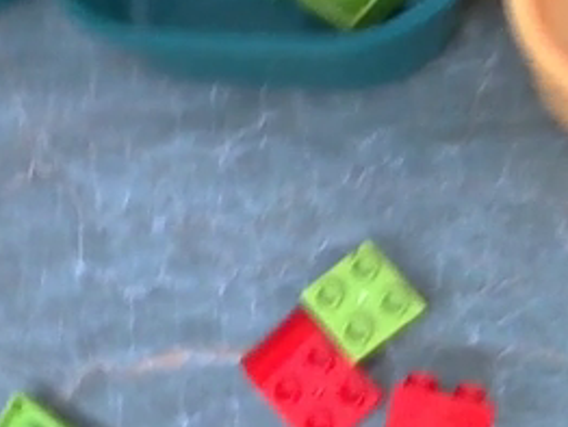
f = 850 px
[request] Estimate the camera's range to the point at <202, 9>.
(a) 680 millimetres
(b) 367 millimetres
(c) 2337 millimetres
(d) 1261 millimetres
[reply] b
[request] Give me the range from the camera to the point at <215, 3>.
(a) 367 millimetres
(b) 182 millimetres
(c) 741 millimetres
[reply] a
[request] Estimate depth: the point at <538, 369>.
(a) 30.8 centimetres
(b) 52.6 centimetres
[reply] a
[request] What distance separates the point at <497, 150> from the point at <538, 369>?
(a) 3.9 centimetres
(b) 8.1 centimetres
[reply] b
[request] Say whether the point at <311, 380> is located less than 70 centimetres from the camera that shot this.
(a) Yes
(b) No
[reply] a
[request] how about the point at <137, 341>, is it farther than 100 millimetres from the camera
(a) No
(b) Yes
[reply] b
